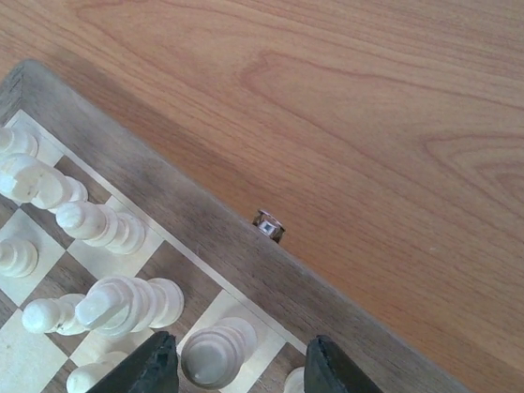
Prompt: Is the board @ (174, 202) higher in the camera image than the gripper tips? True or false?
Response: True.

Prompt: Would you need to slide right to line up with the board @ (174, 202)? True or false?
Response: False

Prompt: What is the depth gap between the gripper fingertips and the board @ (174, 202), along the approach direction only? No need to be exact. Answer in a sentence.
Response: Depth-wise, along the approach, the board @ (174, 202) lies in front of the fingers by 3 inches.

